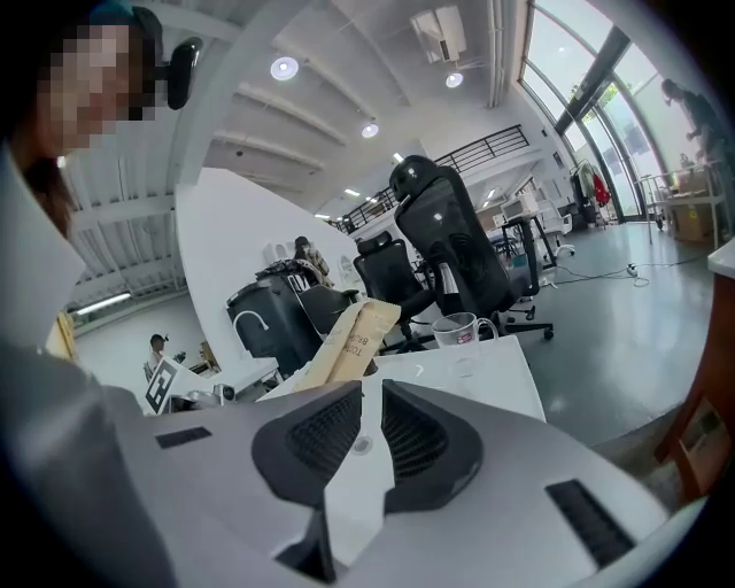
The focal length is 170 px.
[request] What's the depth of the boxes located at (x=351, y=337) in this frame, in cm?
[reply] 16cm
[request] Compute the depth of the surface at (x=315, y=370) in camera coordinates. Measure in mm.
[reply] 152mm
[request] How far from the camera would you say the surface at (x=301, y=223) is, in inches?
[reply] 133in
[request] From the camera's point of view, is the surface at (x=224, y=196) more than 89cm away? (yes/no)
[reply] yes
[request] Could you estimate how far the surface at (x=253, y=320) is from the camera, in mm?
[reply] 1252mm
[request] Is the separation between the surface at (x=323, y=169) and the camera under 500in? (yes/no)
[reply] yes
